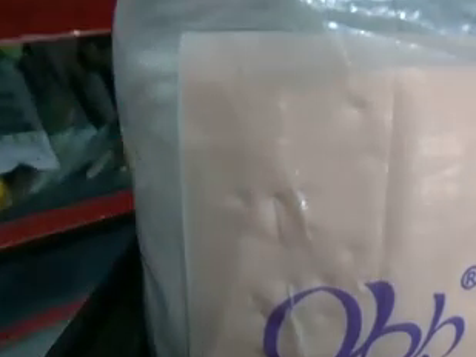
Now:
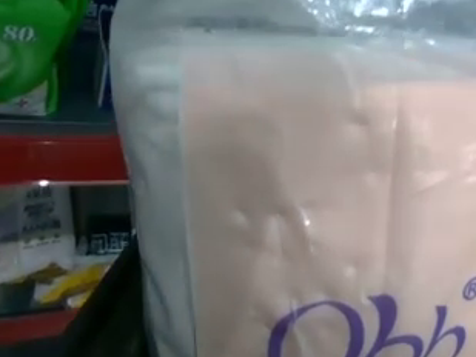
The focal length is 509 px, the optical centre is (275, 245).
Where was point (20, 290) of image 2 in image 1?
out of view
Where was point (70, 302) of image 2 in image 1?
out of view
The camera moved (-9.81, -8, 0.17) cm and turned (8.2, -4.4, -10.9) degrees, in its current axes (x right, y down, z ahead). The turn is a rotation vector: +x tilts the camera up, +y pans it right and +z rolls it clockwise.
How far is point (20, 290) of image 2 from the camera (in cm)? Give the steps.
Same point in image 1: out of view, so can't triangulate
Depth ≈ 67.9 cm
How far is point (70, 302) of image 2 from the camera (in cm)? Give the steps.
Same point in image 1: out of view, so can't triangulate
Depth ≈ 69.4 cm
